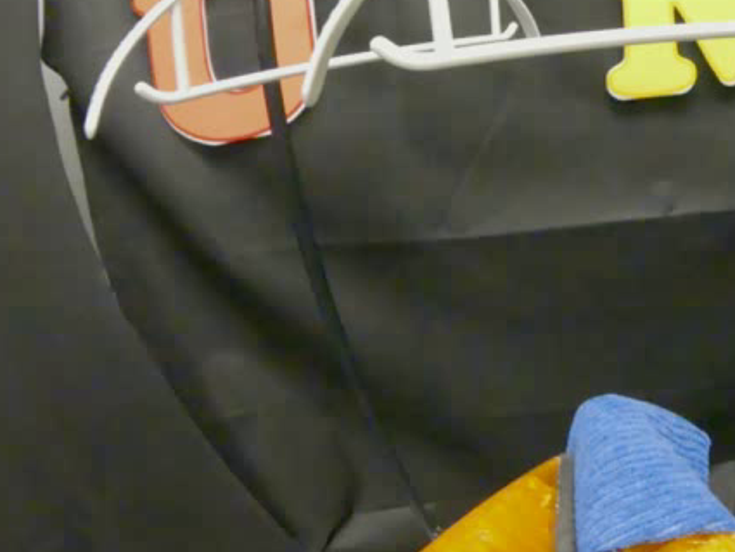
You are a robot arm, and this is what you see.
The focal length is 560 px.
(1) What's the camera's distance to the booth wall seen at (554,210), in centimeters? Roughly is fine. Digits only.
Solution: 65
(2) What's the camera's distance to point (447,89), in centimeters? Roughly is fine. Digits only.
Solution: 62
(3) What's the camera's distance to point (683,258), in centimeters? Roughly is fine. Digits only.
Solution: 64
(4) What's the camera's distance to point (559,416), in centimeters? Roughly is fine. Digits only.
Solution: 82
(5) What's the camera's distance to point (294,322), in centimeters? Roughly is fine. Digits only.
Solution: 86
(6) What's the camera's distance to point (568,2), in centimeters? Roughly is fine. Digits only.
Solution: 54
